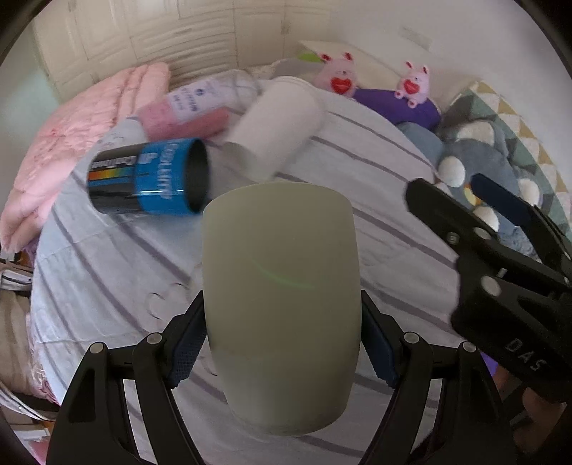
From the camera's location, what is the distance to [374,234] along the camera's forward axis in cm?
17.8

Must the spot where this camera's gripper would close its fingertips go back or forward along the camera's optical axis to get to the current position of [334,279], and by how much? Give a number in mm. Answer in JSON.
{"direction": "back", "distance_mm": 50}

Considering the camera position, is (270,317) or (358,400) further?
(358,400)

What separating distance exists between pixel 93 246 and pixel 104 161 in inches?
3.52

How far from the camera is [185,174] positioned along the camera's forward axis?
0.455 ft

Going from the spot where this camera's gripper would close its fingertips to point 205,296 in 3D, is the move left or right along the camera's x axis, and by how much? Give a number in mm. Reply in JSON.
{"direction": "left", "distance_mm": 33}

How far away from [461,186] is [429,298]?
21.18 inches

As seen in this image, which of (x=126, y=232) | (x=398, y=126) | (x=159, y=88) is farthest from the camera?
(x=159, y=88)

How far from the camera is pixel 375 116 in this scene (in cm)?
25.8

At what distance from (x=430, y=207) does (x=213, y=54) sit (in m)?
1.904

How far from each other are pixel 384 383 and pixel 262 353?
0.121 metres

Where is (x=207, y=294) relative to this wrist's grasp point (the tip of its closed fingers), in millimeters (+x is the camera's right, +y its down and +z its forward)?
(-31, -10, -43)

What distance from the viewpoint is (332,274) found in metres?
0.080

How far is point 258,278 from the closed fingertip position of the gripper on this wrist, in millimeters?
59

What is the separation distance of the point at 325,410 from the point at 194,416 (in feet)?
0.350

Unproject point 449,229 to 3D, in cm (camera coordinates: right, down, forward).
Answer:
(6.7, -0.2, 6.8)

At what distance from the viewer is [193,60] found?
3.966 feet

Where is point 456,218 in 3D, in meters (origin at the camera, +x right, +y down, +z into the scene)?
(0.070, -0.007, 0.067)

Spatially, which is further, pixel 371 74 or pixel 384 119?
pixel 371 74

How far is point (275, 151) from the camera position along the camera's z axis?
169mm

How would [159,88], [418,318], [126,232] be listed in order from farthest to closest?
[159,88] > [126,232] > [418,318]

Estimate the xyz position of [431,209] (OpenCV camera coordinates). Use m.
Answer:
(0.065, -0.011, 0.079)

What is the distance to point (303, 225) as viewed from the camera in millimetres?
80

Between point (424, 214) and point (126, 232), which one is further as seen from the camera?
point (126, 232)

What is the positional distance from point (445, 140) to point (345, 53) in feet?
1.382

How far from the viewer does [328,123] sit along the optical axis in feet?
0.781

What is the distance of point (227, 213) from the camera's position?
84 millimetres
